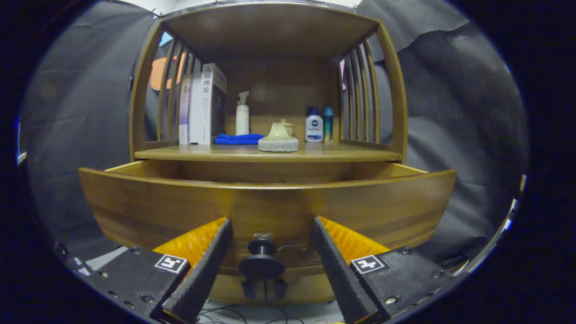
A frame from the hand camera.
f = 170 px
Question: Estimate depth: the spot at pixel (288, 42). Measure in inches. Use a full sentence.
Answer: The camera is separated from the spot at pixel (288, 42) by 16.0 in.

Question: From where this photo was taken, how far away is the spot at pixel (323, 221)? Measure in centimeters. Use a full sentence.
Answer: The spot at pixel (323, 221) is at a depth of 14.1 cm.

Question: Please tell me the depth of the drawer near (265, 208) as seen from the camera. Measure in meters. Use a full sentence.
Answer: The drawer near (265, 208) is at a depth of 0.143 m.

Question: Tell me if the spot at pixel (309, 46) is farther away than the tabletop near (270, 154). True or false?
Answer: True

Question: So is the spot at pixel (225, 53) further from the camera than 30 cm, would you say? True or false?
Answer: True

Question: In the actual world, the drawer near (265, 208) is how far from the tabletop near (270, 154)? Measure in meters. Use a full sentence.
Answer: The Euclidean distance from the drawer near (265, 208) to the tabletop near (270, 154) measures 0.140 m.

